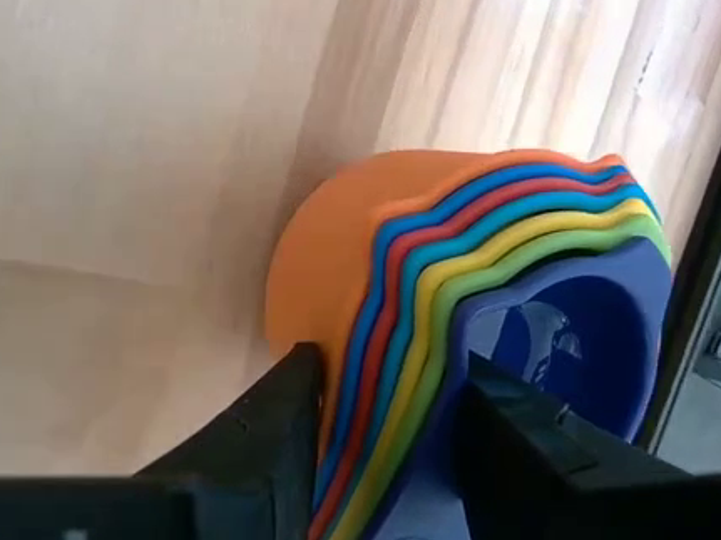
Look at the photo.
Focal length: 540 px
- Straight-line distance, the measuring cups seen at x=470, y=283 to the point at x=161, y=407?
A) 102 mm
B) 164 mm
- A
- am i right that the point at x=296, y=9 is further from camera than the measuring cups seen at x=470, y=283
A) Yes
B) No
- A
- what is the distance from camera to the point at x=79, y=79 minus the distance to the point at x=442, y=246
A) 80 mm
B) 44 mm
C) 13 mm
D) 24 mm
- D
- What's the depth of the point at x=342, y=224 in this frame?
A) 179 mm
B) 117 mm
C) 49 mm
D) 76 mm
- B
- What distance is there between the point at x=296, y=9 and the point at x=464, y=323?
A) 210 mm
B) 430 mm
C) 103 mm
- C
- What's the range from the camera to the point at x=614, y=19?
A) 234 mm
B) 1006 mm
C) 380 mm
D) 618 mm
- A
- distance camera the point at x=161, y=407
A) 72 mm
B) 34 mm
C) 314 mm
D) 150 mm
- D
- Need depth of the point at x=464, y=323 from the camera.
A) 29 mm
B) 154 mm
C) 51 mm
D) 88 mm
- D
